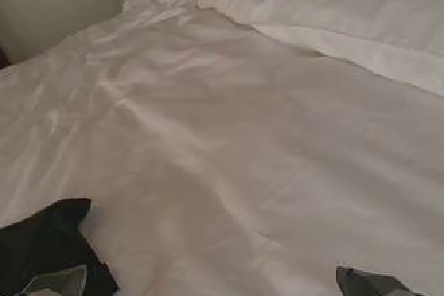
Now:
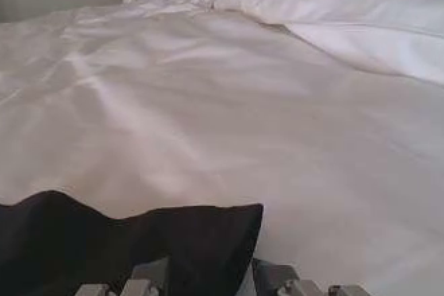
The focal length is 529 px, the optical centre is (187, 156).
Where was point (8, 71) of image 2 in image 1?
[62, 107]
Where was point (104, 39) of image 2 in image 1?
[121, 61]
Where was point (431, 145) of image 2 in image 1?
[325, 107]
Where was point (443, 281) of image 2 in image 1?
[318, 179]
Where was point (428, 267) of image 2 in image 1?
[313, 174]
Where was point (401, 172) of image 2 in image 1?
[308, 127]
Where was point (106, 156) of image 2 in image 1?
[151, 155]
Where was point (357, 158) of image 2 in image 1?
[286, 124]
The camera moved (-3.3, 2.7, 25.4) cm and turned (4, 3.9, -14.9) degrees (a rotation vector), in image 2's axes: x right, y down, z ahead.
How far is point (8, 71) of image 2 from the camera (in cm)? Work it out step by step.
Match in image 1: (62, 107)
Lens distortion: small
Without the rotation = (62, 107) rotated by (-4, -3.9, 14.9) degrees = (37, 108)
Disparity in y = 108 - 71 = 37 px
Pixels from centre = 108 - 156 = -48 px
Depth = (focal length × move down - pixels from centre × move ahead) / disparity = (529 × 2.7 - (-48) × 25.4) / 37 = (1428.3 - (-1219.2)) / 37 = 2647.5 / 37 = 71.6 cm
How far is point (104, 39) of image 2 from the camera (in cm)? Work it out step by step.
Match in image 1: (121, 61)
Lens distortion: small
Without the rotation = (121, 61) rotated by (-4, -3.9, 14.9) degrees = (107, 79)
Disparity in y = 79 - 39 = 40 px
Pixels from centre = 79 - 156 = -77 px
Depth = (focal length × move down - pixels from centre × move ahead) / disparity = (529 × 2.7 - (-77) × 25.4) / 40 = (1428.3 - (-1955.8)) / 40 = 3384.1 / 40 = 84.6 cm
